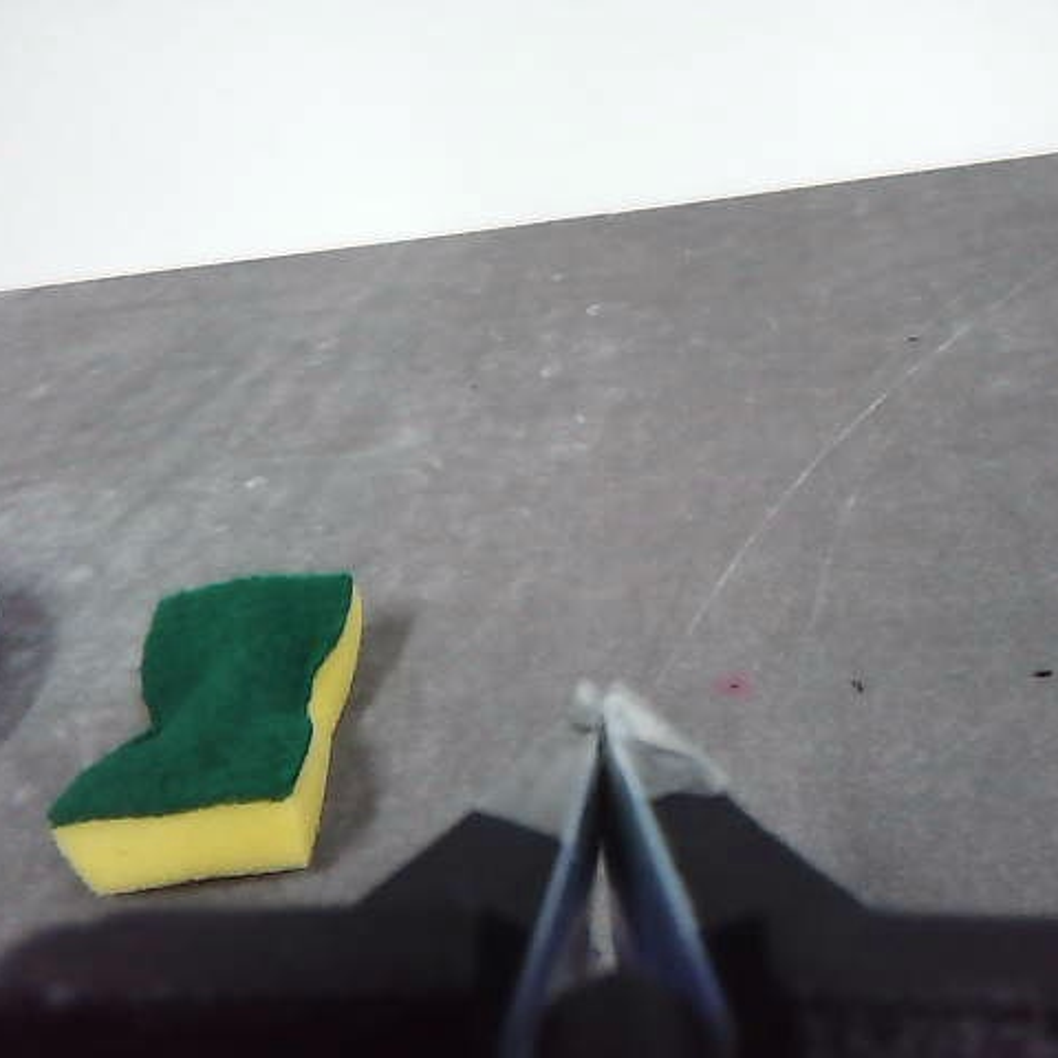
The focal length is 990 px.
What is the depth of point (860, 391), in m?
0.46
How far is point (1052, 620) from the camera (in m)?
0.31
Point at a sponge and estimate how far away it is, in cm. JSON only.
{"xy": [212, 794], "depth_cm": 26.2}
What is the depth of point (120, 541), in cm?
44.8
